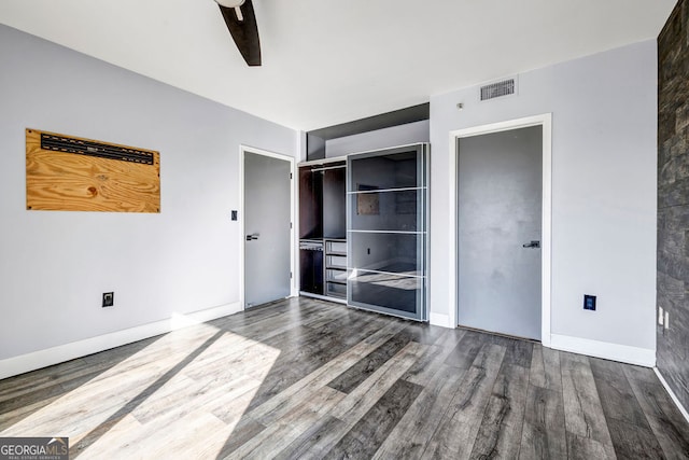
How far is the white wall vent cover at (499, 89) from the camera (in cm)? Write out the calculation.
Edge pixels: (479, 94), (515, 85)
Real size ≈ 36.6 cm
Apparent size = √((515 − 479)² + (94 − 85)²) = 37 px
Focal length ≈ 300 px
Depth = focal length × real size / apparent size = 300 × 36.6 / 37 = 296.8 cm
